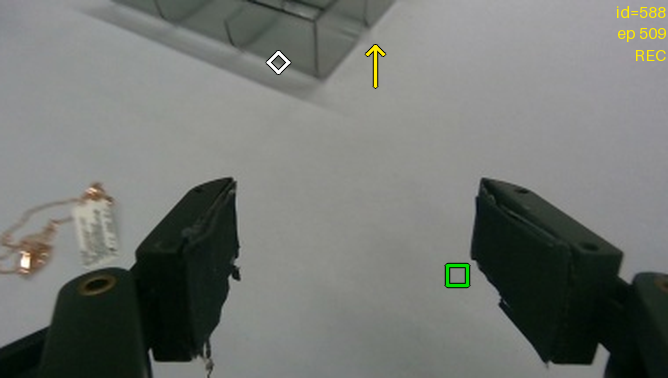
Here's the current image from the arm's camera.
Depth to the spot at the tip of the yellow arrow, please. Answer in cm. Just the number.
24.7
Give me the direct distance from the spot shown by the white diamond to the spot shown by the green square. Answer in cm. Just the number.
16.3
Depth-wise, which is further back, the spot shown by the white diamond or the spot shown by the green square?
spot shown by the white diamond
